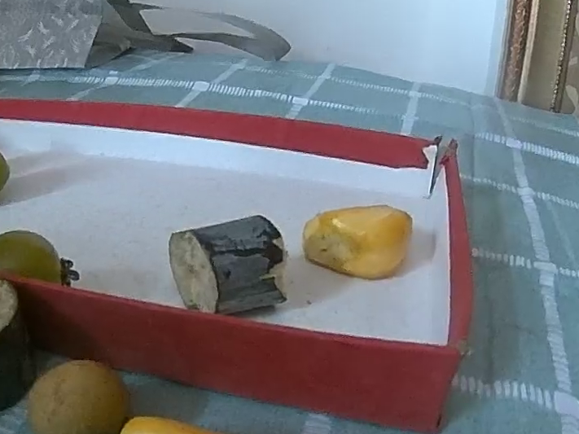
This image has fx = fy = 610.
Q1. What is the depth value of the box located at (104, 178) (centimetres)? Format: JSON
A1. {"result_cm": 33.6}

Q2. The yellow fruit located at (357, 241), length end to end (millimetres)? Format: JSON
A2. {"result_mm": 46}

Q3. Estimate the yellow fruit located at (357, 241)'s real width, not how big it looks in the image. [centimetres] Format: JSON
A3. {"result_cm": 3.0}

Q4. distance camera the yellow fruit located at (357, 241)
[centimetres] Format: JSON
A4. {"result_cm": 24.5}

